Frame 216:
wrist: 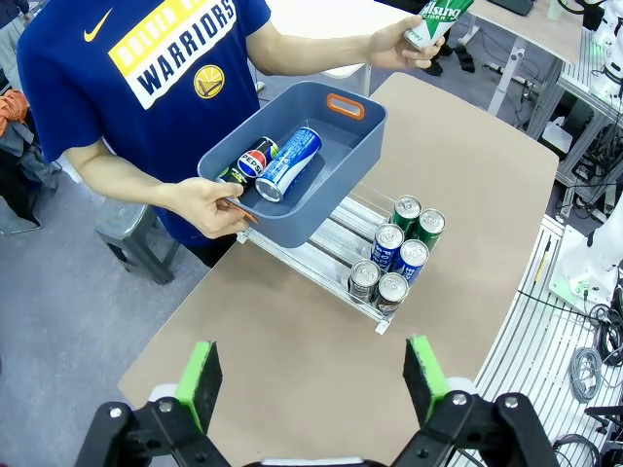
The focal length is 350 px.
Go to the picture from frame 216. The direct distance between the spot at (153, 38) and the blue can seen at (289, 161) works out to 295 mm.
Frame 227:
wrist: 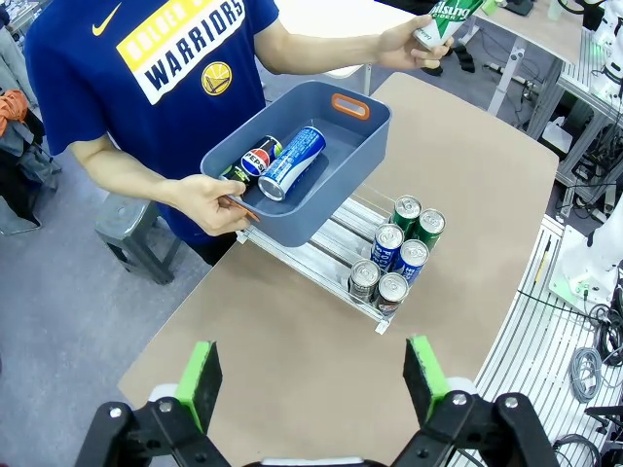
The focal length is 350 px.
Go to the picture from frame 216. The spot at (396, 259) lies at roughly 647 mm from the camera.
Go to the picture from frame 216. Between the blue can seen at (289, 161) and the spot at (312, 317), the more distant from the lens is the spot at (312, 317).
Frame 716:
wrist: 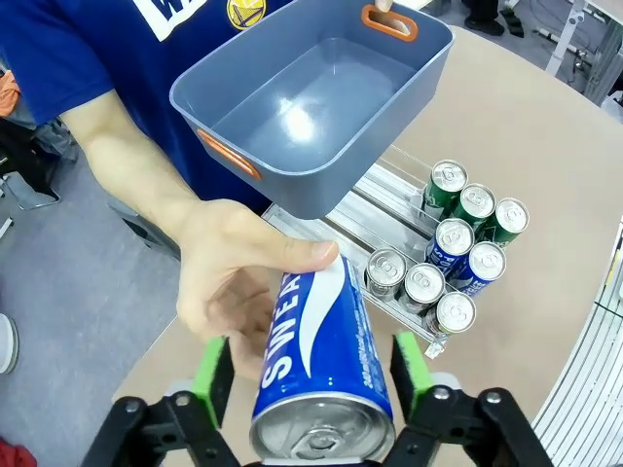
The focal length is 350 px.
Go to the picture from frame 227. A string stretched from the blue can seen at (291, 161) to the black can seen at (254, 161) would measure 60 mm.
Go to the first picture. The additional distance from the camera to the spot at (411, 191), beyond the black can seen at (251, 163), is 282 mm.
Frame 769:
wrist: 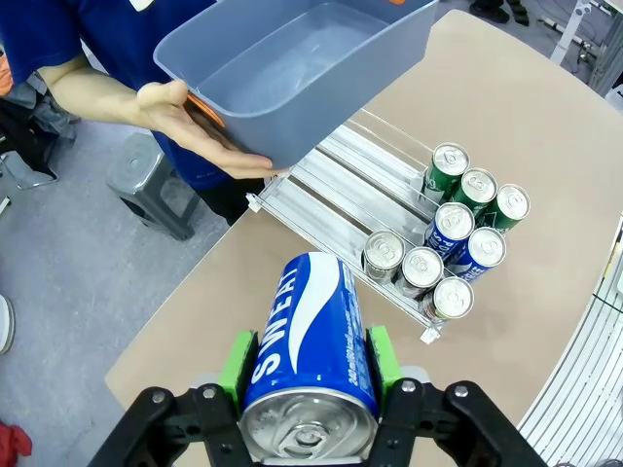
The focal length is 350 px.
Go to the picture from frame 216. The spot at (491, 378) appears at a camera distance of 736 mm.
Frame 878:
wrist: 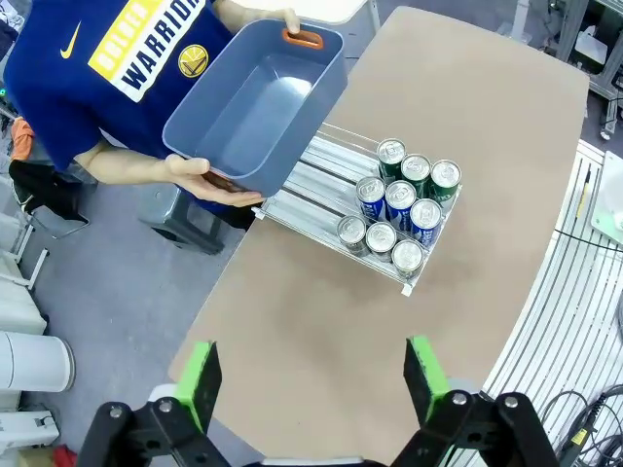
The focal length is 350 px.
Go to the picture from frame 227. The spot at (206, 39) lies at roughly 509 mm from the camera.
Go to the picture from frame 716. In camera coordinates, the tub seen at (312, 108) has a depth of 411 mm.
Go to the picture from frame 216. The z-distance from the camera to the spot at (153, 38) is 439 mm.
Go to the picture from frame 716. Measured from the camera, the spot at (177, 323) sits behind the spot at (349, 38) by 139 mm.
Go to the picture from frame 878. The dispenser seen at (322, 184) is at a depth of 764 mm.
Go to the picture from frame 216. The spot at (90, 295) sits 1638 mm from the camera.
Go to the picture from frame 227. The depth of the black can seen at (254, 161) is 539 mm.
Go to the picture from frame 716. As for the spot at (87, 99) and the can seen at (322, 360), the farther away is the spot at (87, 99).
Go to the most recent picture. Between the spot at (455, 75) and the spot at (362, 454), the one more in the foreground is the spot at (362, 454).
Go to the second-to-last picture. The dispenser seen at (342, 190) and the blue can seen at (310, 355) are 498 mm apart.
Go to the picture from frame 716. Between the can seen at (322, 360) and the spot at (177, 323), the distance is 532 mm.
